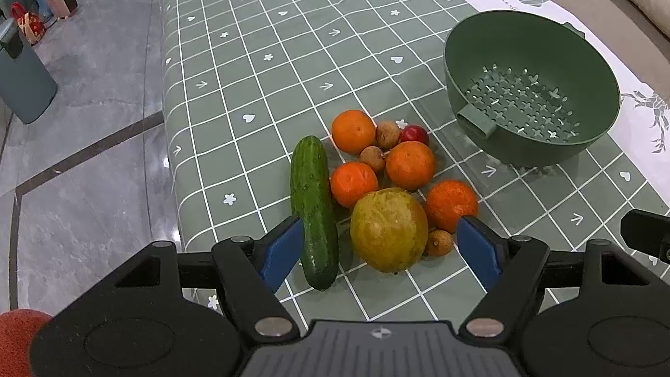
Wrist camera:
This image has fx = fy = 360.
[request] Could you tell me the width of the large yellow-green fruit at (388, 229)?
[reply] 6.1cm wide.
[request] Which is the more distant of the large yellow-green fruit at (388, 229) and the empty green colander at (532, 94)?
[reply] The empty green colander is the more distant one.
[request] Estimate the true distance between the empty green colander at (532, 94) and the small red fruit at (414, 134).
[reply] Somewhere around 17.3cm.
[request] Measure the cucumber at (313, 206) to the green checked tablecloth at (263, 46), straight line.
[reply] That's roughly 27.9cm.
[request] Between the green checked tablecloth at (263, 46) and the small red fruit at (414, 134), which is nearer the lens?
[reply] The small red fruit is closer to the camera.
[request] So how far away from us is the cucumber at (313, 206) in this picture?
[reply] The depth is 29.8cm.
